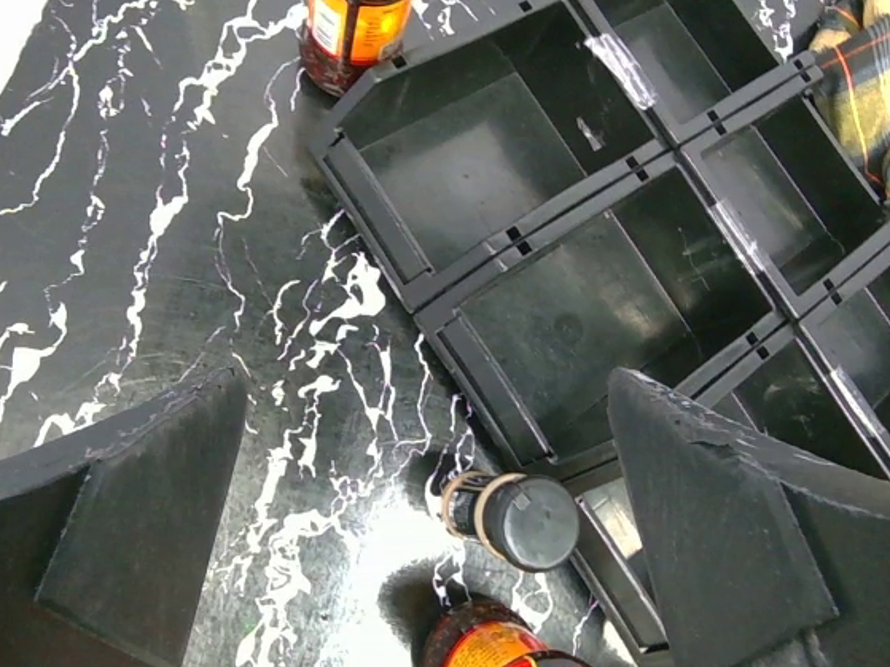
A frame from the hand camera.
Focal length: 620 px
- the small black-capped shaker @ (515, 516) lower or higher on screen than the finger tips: lower
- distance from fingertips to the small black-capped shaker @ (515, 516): 142 mm
